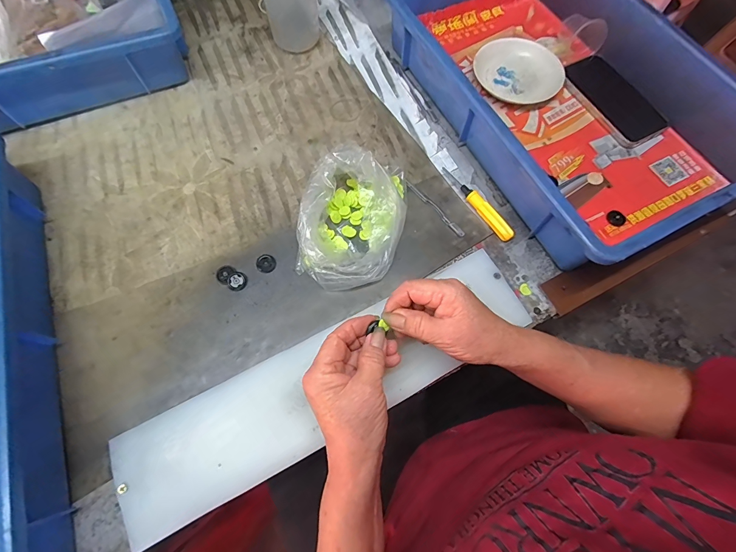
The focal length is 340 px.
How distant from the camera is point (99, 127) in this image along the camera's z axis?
1.393 feet

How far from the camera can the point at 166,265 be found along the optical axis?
1.214ft

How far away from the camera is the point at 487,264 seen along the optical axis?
1.229 feet

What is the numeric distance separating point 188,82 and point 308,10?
18.6 centimetres

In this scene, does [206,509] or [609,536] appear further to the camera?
[206,509]

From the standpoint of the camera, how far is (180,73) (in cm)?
43.2

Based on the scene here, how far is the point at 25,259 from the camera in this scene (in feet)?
1.067

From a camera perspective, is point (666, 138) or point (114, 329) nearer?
point (114, 329)

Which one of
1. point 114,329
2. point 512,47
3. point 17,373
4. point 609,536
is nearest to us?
point 609,536

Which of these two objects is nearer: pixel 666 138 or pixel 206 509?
pixel 206 509

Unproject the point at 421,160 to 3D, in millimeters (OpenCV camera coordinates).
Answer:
(66, -143, 426)

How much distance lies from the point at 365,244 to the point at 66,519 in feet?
1.147

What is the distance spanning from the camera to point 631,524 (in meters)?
0.191

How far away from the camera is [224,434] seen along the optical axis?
30.7 centimetres

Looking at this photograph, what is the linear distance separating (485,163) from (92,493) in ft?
1.674

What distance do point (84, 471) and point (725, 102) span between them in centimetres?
75.8

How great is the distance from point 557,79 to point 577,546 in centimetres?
50.4

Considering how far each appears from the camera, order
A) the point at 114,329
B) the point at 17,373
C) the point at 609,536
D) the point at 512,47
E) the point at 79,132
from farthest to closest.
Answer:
the point at 512,47 > the point at 79,132 > the point at 114,329 > the point at 17,373 > the point at 609,536

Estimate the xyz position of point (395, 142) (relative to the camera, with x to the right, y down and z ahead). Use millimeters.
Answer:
(35, -170, 439)

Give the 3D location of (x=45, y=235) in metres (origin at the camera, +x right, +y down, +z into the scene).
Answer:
(-0.348, -0.044, 0.372)

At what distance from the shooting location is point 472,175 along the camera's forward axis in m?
0.425

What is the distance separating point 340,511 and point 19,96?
52.9 centimetres

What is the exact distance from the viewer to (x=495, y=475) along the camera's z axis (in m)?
0.285
